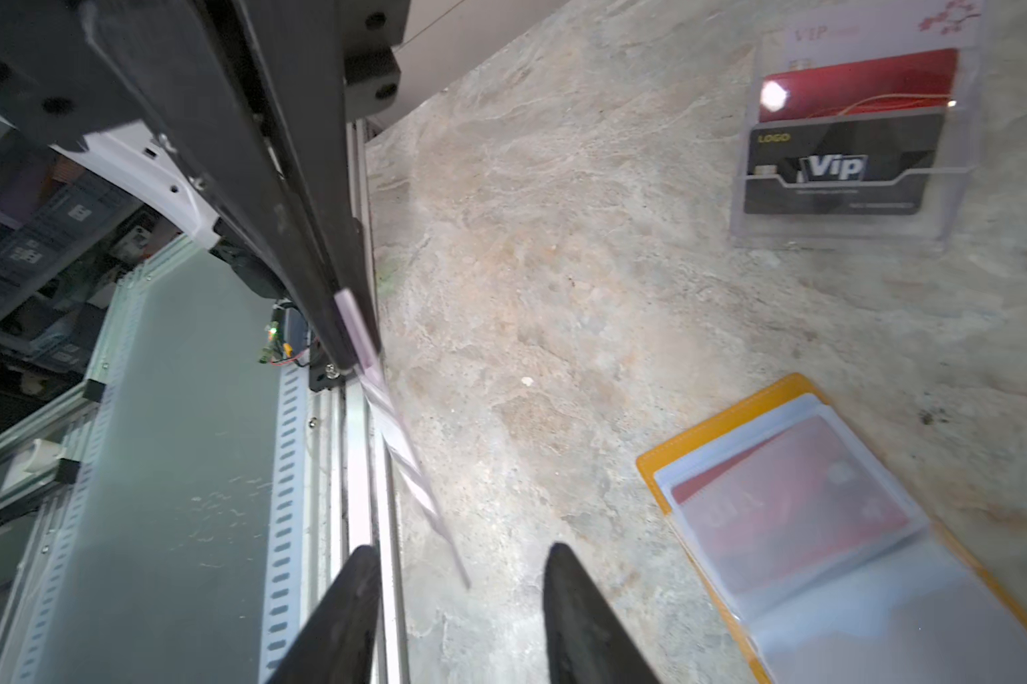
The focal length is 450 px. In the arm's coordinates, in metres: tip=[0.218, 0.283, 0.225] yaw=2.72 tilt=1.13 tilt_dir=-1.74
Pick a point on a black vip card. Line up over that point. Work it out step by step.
Black vip card: at (832, 174)
Spot straight below the gripper: (623, 614)
Error right in the image: about 0.174 m
Error up in the image: about 0.204 m
Image right, in the arm's axes = (cos(yaw), sin(yaw)) = (cos(2.72), sin(2.72)) = (-0.912, 0.409)
Image up, in the arm's axes = (-sin(yaw), cos(yaw)) = (-0.409, -0.912)
Move = error right * image right + error up * image up = 0.174 * (-0.912, 0.409) + 0.204 * (-0.409, -0.912) = (-0.242, -0.115) m
New position = tip + move = (0.218, 0.283) + (-0.242, -0.115) = (-0.024, 0.168) m
Distance to move = sqrt((-0.242)^2 + (-0.115)^2) = 0.268 m
Lined up already (within 0.02 m)? 0.268 >= 0.02, so no
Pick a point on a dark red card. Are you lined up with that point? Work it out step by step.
Dark red card: at (860, 83)
Spot straight below the gripper: (623, 614)
Error right in the image: about 0.195 m
Error up in the image: about 0.234 m
Image right, in the arm's axes = (cos(yaw), sin(yaw)) = (cos(2.72), sin(2.72)) = (-0.912, 0.409)
Image up, in the arm's axes = (-sin(yaw), cos(yaw)) = (-0.409, -0.912)
Move = error right * image right + error up * image up = 0.195 * (-0.912, 0.409) + 0.234 * (-0.409, -0.912) = (-0.274, -0.134) m
New position = tip + move = (0.218, 0.283) + (-0.274, -0.134) = (-0.056, 0.149) m
Distance to move = sqrt((-0.274)^2 + (-0.134)^2) = 0.305 m
Lined up (within 0.02 m)? 0.305 >= 0.02, so no
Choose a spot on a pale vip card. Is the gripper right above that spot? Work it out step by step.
Pale vip card: at (874, 25)
Spot straight below the gripper: (623, 614)
Error right in the image: about 0.212 m
Error up in the image: about 0.265 m
Image right, in the arm's axes = (cos(yaw), sin(yaw)) = (cos(2.72), sin(2.72)) = (-0.912, 0.409)
Image up, in the arm's axes = (-sin(yaw), cos(yaw)) = (-0.409, -0.912)
Move = error right * image right + error up * image up = 0.212 * (-0.912, 0.409) + 0.265 * (-0.409, -0.912) = (-0.302, -0.155) m
New position = tip + move = (0.218, 0.283) + (-0.302, -0.155) = (-0.084, 0.128) m
Distance to move = sqrt((-0.302)^2 + (-0.155)^2) = 0.339 m
Lined up (within 0.02 m)? 0.339 >= 0.02, so no
